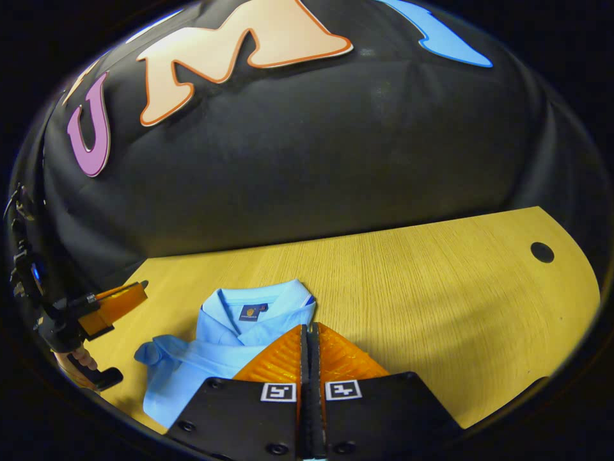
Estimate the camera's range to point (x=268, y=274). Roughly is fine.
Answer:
13 in.
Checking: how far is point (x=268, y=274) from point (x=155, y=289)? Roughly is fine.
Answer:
11 in.
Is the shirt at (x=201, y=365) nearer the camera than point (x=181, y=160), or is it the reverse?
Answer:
The shirt at (x=201, y=365).
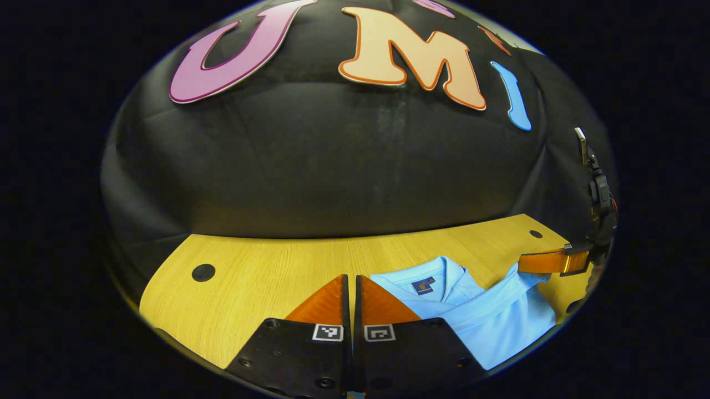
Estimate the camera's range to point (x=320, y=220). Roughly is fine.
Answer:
12 in.
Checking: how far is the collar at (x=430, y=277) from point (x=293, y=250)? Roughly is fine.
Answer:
9 in.
